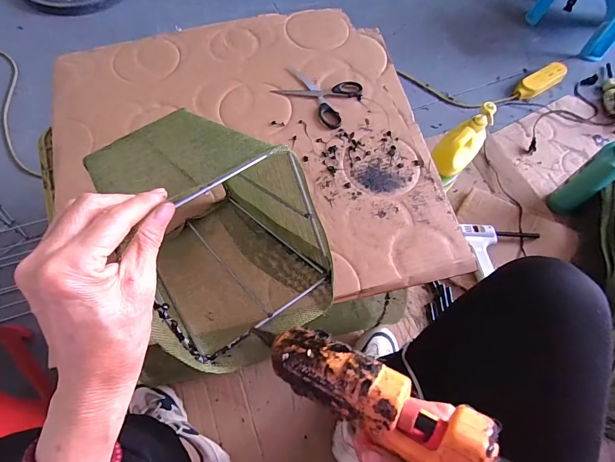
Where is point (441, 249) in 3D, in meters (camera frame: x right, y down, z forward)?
(0.183, 0.026, 0.515)

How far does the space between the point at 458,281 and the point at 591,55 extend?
37.74 inches

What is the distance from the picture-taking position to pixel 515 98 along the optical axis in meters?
1.144

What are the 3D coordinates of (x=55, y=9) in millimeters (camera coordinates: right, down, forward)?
(-851, -744, 1194)

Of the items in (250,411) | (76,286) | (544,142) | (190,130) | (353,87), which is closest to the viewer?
(76,286)

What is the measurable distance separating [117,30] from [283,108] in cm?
93.3

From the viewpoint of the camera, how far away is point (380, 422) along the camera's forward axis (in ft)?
0.797

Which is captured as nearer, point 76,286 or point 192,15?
point 76,286

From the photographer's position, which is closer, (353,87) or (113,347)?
(113,347)

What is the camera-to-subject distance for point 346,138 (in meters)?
0.593

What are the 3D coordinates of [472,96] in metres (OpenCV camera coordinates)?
(0.501, -0.407, 1.149)

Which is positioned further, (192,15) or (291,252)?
(192,15)

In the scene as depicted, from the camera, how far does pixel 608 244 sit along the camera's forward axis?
0.801 m

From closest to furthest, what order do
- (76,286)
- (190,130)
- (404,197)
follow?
(76,286) → (190,130) → (404,197)

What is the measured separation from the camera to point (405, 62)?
49.97 inches

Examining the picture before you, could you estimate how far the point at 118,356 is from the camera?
0.201 meters

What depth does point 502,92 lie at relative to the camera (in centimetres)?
116.2

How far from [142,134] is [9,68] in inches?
41.39

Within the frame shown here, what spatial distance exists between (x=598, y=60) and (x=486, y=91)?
38.7 cm

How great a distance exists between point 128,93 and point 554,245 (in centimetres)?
96.1

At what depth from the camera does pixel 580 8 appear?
1200 mm

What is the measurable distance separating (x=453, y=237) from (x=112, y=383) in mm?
457

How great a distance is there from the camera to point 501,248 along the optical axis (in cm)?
90.2
